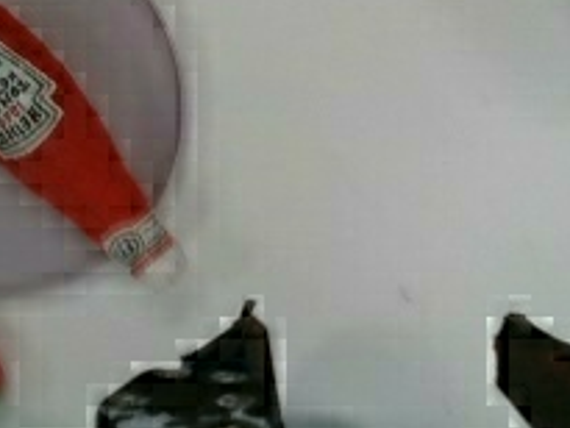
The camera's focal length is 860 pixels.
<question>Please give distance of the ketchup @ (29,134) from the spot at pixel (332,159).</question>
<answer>187 mm</answer>
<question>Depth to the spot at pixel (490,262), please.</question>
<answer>553 mm</answer>
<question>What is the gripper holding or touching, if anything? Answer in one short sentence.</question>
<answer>The gripper isn't holding anything.</answer>
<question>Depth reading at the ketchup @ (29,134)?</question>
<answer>484 mm</answer>
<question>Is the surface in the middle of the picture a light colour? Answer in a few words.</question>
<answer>Yes, it's whitish.</answer>
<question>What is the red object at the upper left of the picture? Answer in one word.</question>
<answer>Ketchup</answer>
